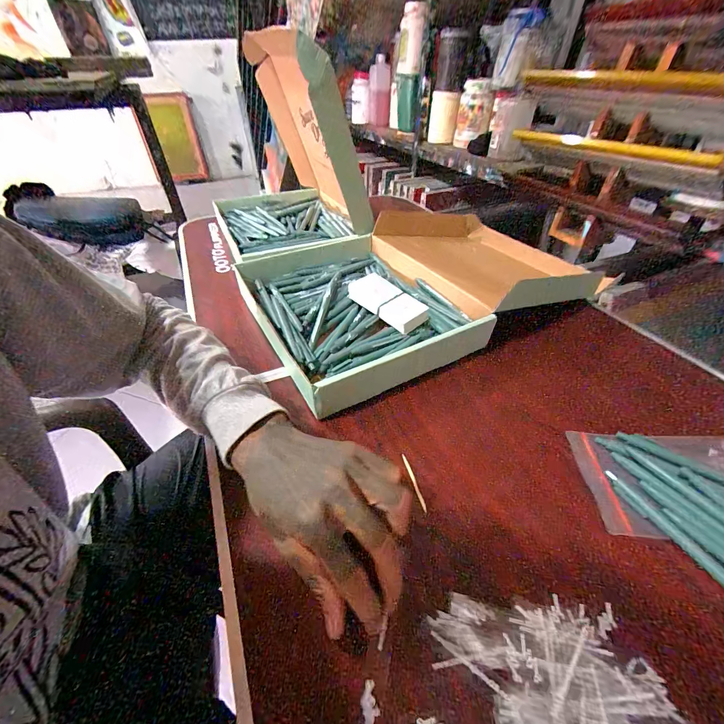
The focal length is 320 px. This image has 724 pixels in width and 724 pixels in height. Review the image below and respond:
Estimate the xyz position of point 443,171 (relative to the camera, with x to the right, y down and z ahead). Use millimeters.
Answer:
(256, -598, 1018)

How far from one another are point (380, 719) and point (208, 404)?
0.809ft

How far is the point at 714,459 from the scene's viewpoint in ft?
0.972

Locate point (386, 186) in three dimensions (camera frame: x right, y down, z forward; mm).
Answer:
(93, -662, 1224)

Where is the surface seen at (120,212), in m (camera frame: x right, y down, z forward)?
(-1.105, -0.684, 1.480)

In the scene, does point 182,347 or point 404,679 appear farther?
point 182,347

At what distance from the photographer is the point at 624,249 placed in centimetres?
65.7

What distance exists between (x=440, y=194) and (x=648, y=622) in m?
1.097

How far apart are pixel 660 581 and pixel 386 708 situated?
0.219 metres

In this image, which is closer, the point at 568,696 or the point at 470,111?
the point at 568,696

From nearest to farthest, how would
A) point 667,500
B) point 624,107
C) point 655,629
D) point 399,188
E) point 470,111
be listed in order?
point 655,629 < point 667,500 < point 624,107 < point 470,111 < point 399,188

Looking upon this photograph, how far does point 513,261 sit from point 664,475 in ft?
1.656

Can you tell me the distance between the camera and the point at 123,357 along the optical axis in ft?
1.009

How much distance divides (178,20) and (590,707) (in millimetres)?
2719

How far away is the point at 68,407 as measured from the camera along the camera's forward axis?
43.2cm

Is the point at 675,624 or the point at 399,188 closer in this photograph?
the point at 675,624

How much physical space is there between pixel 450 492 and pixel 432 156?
3.646 ft

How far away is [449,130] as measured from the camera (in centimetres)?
97.5

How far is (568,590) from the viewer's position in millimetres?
242

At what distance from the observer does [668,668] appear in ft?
0.685

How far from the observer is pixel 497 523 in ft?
0.917

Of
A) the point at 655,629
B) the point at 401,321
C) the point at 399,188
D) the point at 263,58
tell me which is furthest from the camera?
the point at 399,188

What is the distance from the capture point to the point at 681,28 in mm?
420
